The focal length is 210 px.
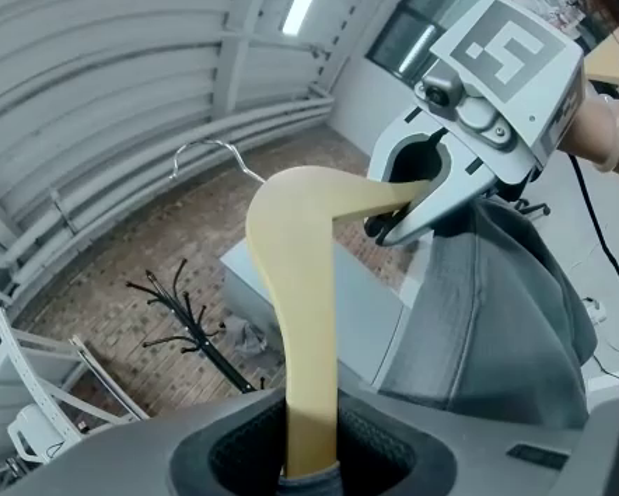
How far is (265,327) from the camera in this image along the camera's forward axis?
100.0 cm

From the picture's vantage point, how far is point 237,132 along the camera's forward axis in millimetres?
1857

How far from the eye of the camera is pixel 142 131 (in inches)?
52.76

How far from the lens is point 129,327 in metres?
0.975

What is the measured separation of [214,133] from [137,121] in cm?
62.6

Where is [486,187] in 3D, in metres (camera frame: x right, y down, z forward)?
(0.119, -0.046, 0.120)

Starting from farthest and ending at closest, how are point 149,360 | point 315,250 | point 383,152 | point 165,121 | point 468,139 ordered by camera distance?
1. point 165,121
2. point 149,360
3. point 383,152
4. point 468,139
5. point 315,250

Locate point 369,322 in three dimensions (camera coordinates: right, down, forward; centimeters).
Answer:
(28.6, 34.9, 93.7)

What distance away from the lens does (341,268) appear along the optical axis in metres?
1.041

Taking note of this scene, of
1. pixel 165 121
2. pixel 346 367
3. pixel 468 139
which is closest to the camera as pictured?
pixel 468 139

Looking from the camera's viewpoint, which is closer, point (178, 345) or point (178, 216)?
point (178, 345)

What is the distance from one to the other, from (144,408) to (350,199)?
4.772 feet

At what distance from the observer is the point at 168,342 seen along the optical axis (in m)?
1.032

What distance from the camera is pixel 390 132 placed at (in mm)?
166

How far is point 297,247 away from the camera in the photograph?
0.345 feet

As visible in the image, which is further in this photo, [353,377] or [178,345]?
[178,345]

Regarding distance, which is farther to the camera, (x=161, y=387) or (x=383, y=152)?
(x=161, y=387)

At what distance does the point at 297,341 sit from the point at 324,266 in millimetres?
38

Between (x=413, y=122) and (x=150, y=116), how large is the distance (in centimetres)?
199.8

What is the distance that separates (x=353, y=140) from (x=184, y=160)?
8.669 ft

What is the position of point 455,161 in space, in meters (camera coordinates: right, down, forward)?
(0.103, -0.065, 0.133)

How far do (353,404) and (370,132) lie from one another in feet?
11.900

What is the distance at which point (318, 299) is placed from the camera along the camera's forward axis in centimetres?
9.6
